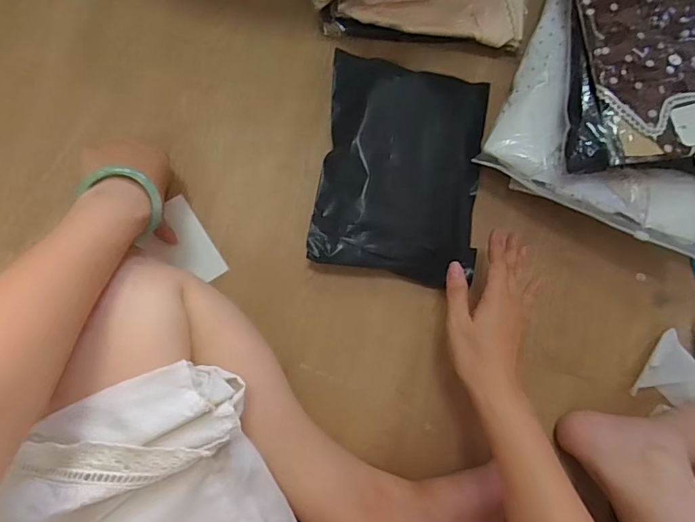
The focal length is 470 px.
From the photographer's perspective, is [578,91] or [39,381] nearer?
[39,381]

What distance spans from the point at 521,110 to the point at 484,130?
47 mm

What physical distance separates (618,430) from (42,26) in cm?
76.6

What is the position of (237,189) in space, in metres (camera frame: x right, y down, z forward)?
(-0.125, -0.081, 0.532)

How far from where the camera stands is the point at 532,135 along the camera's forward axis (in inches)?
20.09

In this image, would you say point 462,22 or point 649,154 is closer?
point 649,154

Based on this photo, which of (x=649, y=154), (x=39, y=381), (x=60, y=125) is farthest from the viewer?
(x=60, y=125)

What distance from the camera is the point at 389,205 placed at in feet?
1.618

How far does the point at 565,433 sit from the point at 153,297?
1.483 ft

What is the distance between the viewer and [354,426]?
51.0 cm

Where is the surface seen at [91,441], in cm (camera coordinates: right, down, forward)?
(-17.2, 12.2, 31.5)

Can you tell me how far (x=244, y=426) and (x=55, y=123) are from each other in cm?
38.7

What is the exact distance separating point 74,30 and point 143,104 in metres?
0.112

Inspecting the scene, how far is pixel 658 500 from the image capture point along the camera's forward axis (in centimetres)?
41.0

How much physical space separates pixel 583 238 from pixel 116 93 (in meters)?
0.568

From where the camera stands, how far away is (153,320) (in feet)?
1.227

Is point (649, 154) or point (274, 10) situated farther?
point (274, 10)

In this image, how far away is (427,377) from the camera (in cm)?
52.6

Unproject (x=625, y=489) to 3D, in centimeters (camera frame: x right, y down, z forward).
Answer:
(25.9, 21.2, 43.5)

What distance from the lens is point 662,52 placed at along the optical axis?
48.0 centimetres

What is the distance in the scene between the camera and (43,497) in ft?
1.012

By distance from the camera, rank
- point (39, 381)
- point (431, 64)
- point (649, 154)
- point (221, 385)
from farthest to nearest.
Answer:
point (431, 64) → point (649, 154) → point (221, 385) → point (39, 381)

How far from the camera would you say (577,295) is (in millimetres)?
561
